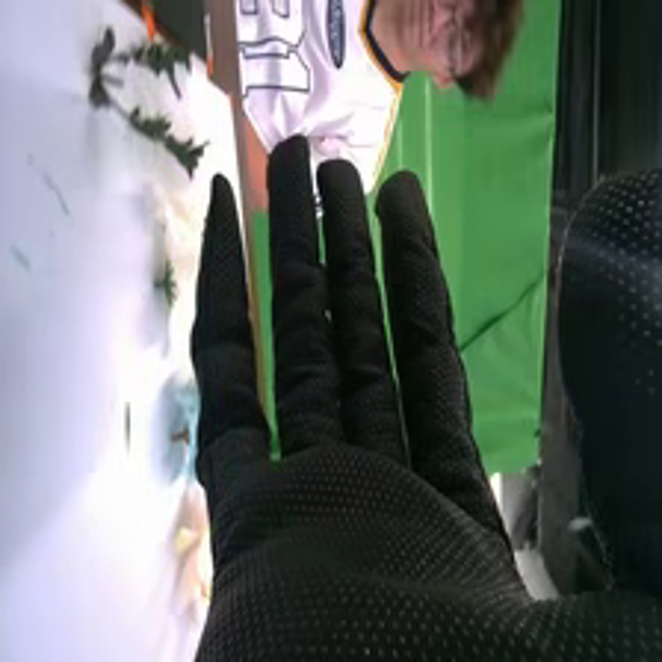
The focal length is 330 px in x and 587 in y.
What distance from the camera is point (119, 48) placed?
0.681 feet

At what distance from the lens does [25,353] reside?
13.9 cm

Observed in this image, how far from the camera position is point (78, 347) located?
0.545ft

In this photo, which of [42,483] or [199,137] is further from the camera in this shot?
[199,137]

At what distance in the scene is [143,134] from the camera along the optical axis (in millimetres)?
228

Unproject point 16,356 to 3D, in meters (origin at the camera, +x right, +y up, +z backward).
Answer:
(-0.130, -0.006, -0.136)

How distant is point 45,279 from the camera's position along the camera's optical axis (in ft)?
0.492

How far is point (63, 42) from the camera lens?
16.6cm

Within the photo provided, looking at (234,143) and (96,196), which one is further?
(234,143)

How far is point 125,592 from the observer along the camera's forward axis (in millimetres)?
189

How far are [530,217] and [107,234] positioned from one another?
1.502 m

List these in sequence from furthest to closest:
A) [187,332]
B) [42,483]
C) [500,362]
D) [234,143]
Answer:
[500,362] → [234,143] → [187,332] → [42,483]

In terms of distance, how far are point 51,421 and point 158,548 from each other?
0.092 meters

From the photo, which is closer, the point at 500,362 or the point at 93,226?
the point at 93,226

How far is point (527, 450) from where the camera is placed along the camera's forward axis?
1347 millimetres

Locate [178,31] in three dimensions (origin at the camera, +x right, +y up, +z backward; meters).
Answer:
(-0.136, 0.147, -0.291)

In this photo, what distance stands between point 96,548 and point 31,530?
0.036m

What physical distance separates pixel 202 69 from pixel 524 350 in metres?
1.364

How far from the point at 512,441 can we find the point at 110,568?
1.451m

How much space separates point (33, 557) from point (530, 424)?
152.6 centimetres

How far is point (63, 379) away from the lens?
15.7cm

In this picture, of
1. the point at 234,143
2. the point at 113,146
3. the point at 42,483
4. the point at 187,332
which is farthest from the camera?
the point at 234,143

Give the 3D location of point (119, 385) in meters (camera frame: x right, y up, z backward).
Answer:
(-0.125, -0.019, -0.193)
